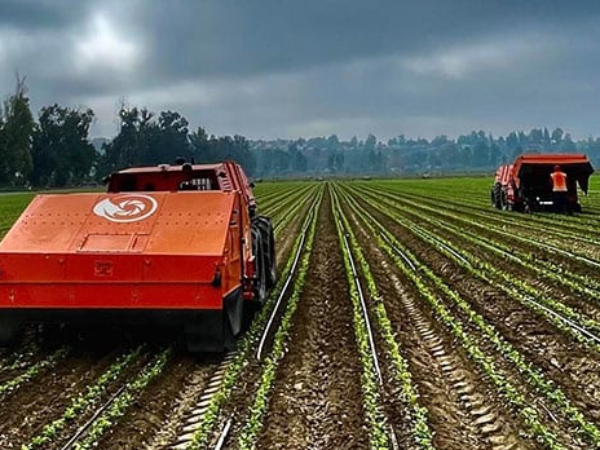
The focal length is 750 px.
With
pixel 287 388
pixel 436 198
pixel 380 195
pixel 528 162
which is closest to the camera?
pixel 287 388

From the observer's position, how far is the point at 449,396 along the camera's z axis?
7.23m

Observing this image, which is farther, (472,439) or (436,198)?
(436,198)

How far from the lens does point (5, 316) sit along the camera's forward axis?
7.72 meters

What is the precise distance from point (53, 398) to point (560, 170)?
26720 mm

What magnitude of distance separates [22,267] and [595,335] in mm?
6923

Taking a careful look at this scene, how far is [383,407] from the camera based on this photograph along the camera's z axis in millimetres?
6733

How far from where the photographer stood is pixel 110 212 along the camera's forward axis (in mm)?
8426

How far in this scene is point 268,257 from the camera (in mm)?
12778

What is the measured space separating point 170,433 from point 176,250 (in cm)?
230

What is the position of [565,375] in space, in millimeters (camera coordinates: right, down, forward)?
(2615, 1531, 8026)

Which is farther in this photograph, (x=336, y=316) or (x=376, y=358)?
(x=336, y=316)

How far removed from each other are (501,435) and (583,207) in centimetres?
3101

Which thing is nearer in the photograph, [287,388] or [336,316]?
[287,388]

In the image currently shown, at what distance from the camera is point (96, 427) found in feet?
19.2

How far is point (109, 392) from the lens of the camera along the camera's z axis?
6.84 meters

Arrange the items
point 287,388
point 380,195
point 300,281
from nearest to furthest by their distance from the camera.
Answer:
1. point 287,388
2. point 300,281
3. point 380,195

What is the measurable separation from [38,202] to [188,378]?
3070 millimetres

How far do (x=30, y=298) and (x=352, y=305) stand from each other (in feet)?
18.2

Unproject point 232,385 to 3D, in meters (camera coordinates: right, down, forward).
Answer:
(-0.68, 1.57, 7.21)

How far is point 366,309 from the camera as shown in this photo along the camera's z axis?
11.4m

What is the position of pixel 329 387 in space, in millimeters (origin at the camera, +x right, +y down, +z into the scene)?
(254, 1585, 7365)

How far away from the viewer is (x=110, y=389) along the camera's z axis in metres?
6.92
